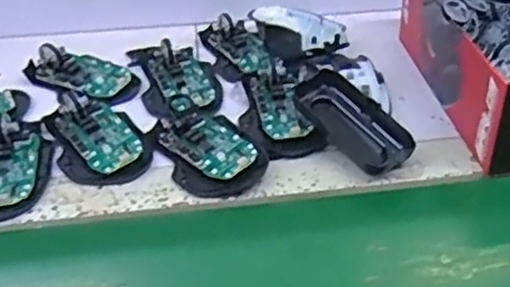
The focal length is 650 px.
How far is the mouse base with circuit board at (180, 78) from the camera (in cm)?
63.4
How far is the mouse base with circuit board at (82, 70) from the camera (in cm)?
63.7
